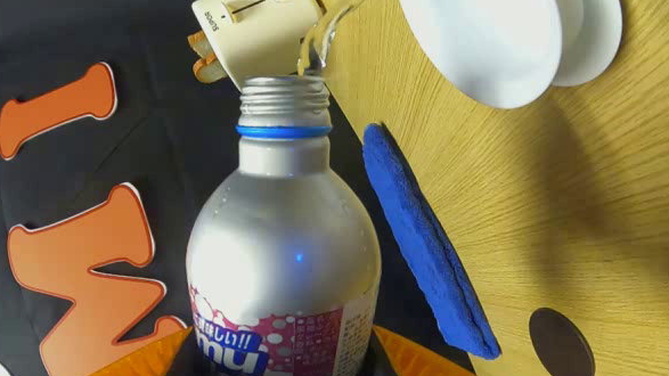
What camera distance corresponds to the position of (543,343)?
275 mm

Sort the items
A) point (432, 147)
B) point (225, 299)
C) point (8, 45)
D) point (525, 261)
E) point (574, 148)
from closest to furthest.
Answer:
point (225, 299) < point (574, 148) < point (525, 261) < point (432, 147) < point (8, 45)

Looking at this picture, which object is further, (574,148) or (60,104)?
(60,104)

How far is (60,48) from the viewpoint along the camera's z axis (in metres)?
0.519

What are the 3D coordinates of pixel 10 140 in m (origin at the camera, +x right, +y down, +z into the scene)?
(-0.667, -0.116, 0.534)

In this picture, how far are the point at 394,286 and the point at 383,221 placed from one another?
0.371 feet

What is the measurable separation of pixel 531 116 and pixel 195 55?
0.569 metres

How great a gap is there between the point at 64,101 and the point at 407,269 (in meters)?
0.711

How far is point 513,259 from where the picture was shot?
0.962ft

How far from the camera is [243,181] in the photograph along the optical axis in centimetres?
9.9

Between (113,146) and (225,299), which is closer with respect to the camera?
(225,299)

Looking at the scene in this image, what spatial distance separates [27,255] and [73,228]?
12.7 cm

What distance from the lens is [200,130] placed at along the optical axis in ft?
1.960

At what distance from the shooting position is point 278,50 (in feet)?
1.420

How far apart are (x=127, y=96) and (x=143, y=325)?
0.460 m

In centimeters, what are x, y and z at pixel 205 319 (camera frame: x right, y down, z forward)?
(-3.7, 4.5, 9.6)

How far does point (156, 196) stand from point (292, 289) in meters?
0.540

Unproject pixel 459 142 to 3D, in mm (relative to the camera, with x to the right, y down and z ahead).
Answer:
(109, -43, 302)

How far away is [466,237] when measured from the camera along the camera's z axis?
0.372 meters

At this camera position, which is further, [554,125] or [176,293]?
[176,293]

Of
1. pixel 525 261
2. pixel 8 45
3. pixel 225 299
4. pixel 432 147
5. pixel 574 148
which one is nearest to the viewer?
pixel 225 299

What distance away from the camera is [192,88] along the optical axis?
0.591 m

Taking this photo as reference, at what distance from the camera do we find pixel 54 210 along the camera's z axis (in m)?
0.527
